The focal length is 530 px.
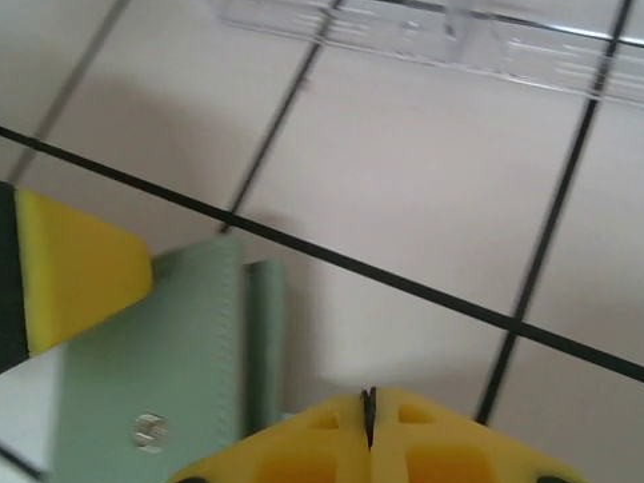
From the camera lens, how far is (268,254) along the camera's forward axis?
0.175 meters

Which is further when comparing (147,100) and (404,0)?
(147,100)

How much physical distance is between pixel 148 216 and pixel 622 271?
0.156 metres

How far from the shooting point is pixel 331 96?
0.187 metres

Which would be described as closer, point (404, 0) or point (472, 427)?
point (472, 427)

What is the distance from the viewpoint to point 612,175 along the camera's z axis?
0.491 ft

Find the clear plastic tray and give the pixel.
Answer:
[374,11]

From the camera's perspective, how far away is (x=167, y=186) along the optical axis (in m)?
0.196

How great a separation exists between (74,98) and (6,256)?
13.8 cm

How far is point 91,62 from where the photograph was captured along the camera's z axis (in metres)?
0.228

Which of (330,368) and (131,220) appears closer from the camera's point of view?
(330,368)

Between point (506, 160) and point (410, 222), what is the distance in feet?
0.117

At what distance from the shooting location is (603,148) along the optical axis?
153 millimetres

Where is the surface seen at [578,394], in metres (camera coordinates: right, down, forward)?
(0.068, 0.041, 0.136)

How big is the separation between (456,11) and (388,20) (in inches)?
0.97

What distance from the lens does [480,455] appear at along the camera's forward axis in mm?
68

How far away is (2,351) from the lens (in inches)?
4.19

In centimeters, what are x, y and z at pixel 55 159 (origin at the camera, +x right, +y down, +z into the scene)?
(-10.6, -3.3, 21.7)
